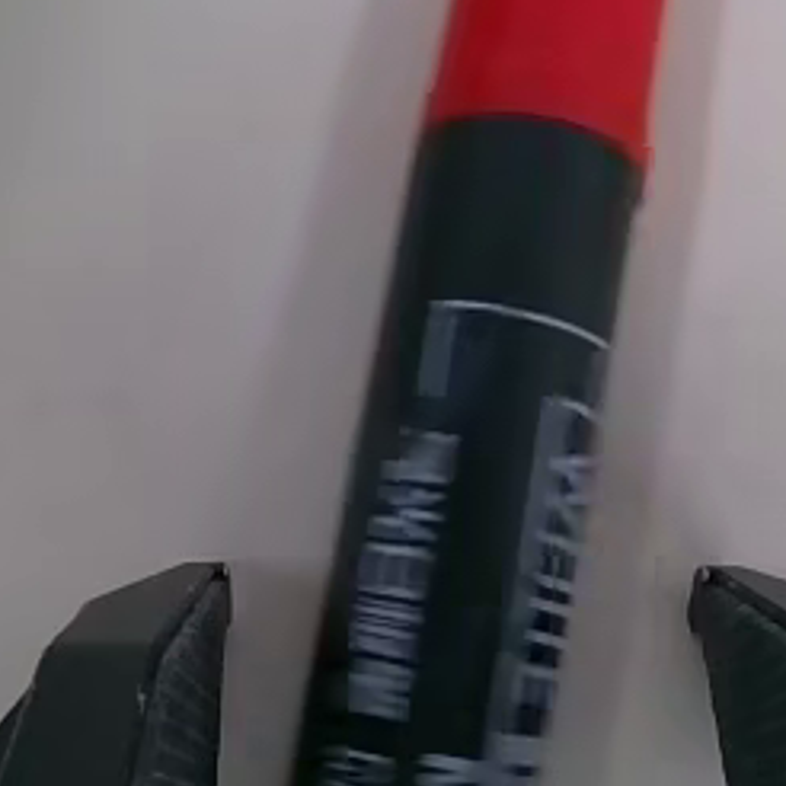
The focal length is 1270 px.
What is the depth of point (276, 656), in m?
0.100
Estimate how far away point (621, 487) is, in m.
0.101
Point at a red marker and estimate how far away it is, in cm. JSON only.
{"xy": [445, 631], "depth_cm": 8.7}
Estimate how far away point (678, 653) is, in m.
0.101
